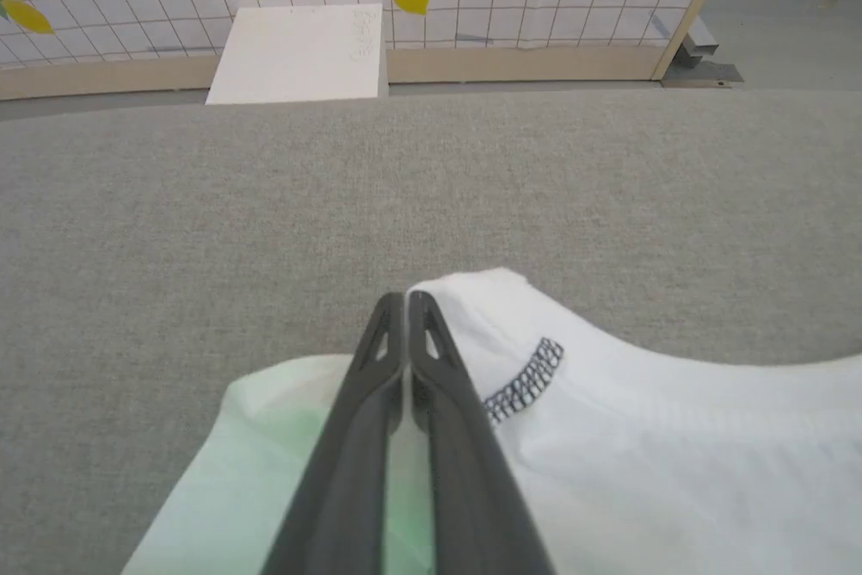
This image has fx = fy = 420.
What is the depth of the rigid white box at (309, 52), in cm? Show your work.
Real size ≈ 23.5 cm
Edges: (221, 56), (385, 50)
Apparent size = sqrt((385 - 221)^2 + (56 - 50)^2) = 164 px
Depth = focal length * real size / apparent size = 420 * 23.5 / 164 = 60.2 cm
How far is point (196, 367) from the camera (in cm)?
13.9
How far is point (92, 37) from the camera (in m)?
0.710
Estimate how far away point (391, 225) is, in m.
0.163
